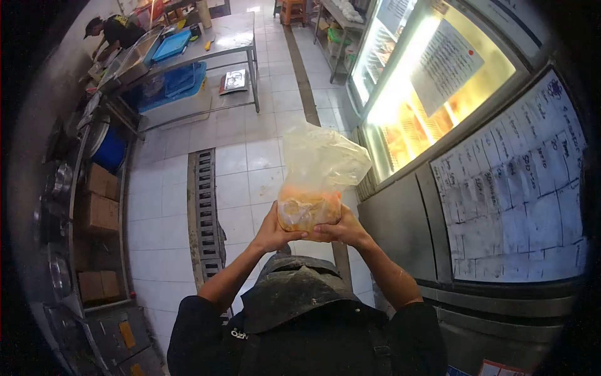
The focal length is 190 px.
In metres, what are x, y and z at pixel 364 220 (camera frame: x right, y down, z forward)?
(0.439, 0.199, 1.323)

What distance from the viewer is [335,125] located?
5.668ft

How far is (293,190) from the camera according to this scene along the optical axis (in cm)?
38.6

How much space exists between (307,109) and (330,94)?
0.318 metres

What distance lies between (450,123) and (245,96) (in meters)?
1.817

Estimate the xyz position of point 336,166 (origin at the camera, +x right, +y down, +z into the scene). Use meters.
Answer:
(0.065, -0.051, 0.376)

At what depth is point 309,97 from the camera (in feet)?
5.990

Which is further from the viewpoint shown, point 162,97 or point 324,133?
point 162,97

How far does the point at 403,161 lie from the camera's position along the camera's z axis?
101.0 centimetres

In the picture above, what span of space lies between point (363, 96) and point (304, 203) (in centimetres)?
143.0

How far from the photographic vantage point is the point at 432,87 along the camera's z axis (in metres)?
0.605

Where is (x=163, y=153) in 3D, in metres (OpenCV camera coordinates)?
(-1.333, -0.373, 1.453)

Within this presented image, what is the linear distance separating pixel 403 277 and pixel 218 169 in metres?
1.538

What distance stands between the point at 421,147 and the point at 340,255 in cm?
93.6

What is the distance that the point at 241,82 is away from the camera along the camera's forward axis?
167.3 centimetres

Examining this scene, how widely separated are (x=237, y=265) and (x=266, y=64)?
2.305 m

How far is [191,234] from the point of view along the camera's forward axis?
137.8 centimetres

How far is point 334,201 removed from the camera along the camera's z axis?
1.367 ft

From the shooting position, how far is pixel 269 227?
16.07 inches
